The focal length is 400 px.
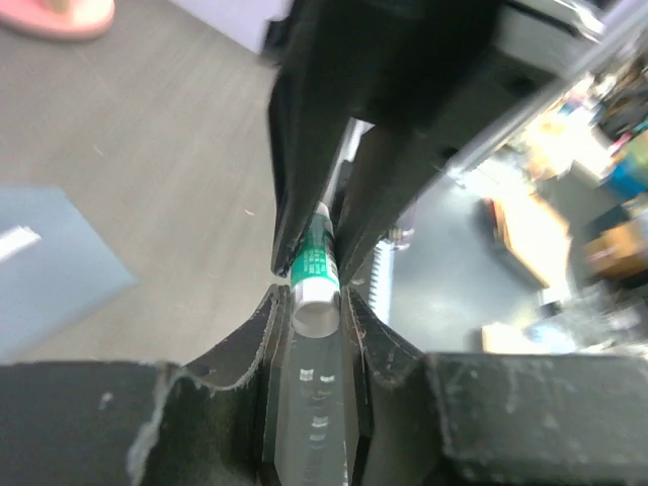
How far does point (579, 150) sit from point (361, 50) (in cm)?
141.9

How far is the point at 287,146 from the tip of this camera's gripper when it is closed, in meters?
0.064

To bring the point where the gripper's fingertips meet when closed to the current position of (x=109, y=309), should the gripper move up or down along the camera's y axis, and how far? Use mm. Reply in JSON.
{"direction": "down", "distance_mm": 44}

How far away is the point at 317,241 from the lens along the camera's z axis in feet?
0.544

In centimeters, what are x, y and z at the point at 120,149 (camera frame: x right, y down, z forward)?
(-24.9, -11.7, 48.2)

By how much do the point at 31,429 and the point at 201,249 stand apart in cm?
45.7

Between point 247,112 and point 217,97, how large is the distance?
0.051 metres

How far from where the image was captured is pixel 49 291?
0.364 m

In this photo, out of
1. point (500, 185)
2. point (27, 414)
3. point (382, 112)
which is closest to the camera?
point (27, 414)

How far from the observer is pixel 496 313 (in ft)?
2.287

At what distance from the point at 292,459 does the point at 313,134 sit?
1.222ft

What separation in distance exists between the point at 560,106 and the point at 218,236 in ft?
3.642

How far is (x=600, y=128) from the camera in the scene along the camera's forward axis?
1311 mm

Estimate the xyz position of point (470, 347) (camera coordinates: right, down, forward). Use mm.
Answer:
(226, 160, 617)

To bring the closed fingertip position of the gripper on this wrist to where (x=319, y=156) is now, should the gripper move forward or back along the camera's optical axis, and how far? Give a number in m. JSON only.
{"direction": "back", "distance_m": 0.019}

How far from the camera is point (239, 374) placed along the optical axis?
6.9cm

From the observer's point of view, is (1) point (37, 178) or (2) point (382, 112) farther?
(1) point (37, 178)

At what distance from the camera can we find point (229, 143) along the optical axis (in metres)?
0.581

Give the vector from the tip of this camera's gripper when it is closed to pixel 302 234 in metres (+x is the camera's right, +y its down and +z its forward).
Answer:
(-0.005, -0.022, 0.005)

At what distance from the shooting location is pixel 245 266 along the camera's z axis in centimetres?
48.8

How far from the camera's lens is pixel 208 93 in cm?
61.0

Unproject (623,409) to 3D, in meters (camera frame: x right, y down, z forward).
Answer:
(0.024, 0.013, 0.031)

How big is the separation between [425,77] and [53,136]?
0.475 meters

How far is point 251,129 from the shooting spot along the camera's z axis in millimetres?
621

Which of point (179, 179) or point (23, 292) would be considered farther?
point (179, 179)

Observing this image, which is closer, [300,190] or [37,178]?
[300,190]

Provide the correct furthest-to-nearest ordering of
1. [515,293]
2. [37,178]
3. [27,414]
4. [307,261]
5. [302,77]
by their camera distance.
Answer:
[515,293]
[37,178]
[307,261]
[302,77]
[27,414]
